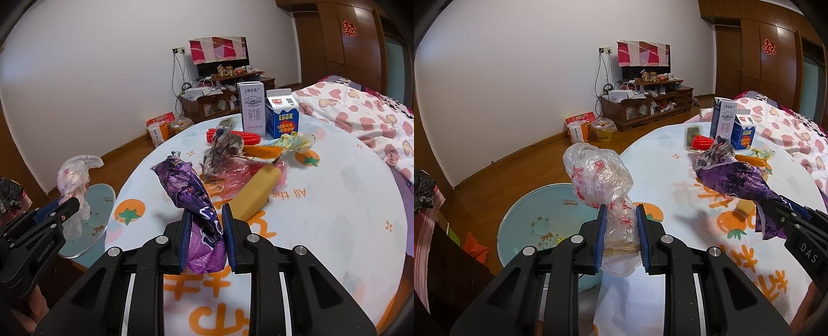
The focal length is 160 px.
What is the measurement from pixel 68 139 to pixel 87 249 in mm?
2012

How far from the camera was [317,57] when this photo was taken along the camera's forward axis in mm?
2206

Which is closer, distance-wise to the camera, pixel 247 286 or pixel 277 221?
pixel 247 286

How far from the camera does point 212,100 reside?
176.5 centimetres

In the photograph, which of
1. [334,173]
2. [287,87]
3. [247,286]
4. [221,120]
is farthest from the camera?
[287,87]

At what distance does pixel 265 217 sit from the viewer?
20.0 centimetres

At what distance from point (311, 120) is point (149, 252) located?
0.48m

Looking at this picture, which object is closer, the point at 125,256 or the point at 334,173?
the point at 125,256

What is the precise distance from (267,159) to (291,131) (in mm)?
200

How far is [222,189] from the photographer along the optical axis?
0.26m

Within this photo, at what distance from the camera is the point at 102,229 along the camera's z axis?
41.1 centimetres

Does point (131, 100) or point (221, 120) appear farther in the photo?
point (131, 100)

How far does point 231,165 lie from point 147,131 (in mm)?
1987

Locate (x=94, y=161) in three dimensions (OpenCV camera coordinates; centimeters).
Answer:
(-20.0, -1.5, 24.3)

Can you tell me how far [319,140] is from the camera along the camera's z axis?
0.985 feet

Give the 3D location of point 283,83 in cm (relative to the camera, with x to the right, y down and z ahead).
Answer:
(176.9, -194.3, 288.4)

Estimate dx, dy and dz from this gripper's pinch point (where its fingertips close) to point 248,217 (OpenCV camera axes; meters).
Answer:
(0.058, 0.027, 0.071)

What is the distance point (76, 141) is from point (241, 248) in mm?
2215

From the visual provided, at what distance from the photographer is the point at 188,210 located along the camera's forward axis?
0.11 metres

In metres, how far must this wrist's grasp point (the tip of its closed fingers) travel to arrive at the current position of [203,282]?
0.09

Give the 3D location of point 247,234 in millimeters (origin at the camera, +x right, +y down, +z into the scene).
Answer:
(24, 36, 82)

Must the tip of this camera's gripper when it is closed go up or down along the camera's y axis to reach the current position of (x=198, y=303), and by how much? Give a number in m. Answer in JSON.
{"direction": "down", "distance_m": 0.103}

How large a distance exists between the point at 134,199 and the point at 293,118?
0.38 meters

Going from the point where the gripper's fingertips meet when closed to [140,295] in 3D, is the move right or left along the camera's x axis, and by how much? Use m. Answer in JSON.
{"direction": "left", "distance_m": 0.024}

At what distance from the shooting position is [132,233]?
0.21 metres

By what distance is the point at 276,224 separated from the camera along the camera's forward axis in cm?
18.8

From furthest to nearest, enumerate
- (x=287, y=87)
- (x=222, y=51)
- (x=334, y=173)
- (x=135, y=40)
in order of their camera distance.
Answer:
(x=287, y=87), (x=222, y=51), (x=135, y=40), (x=334, y=173)
